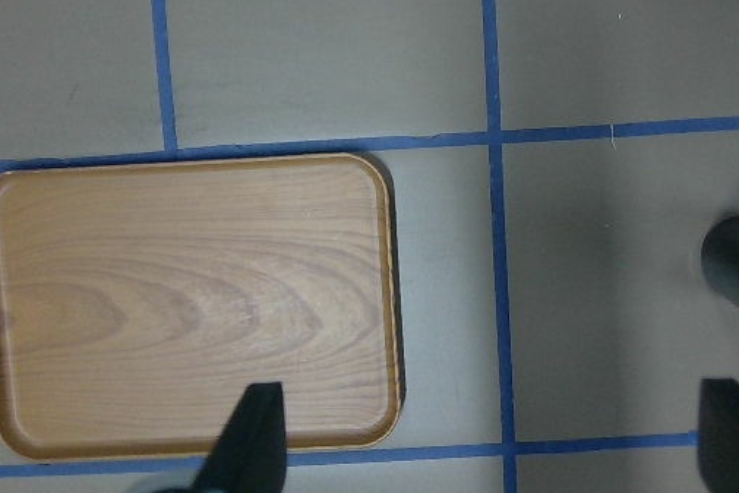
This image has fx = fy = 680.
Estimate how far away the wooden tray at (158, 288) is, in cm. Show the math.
True size ≈ 22.5 cm
Opposite edges: (182, 162), (197, 452)
Size in pixels = sqrt((197 - 182)^2 + (452 - 162)^2) = 290 px
Depth = focal length * true size / size in pixels = 680 * 22.5 / 290 = 52.8 cm
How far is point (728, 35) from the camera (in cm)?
50.1
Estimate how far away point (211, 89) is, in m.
0.506
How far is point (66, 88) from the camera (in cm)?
50.7
